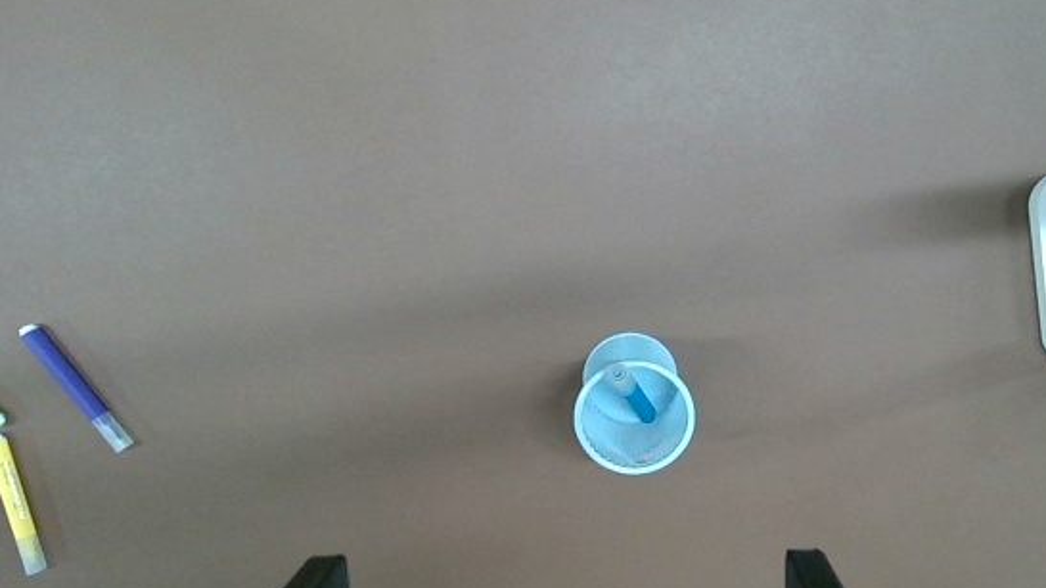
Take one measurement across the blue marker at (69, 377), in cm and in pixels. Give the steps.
Physical size ≈ 13.2 cm
Endpoints: (27, 326), (127, 447)
Size in the image = √((127 − 27)² + (447 − 326)²) = 157 px
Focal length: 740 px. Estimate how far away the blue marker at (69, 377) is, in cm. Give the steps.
Distance = focal length × physical size ÷ size in the image = 740 × 13.2 ÷ 157 = 62.2 cm
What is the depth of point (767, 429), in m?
0.656
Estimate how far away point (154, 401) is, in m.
0.652
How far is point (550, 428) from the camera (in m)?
0.656
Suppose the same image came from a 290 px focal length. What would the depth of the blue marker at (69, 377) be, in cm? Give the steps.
Distance = focal length × physical size ÷ size in the image = 290 × 13.2 ÷ 157 = 24.4 cm
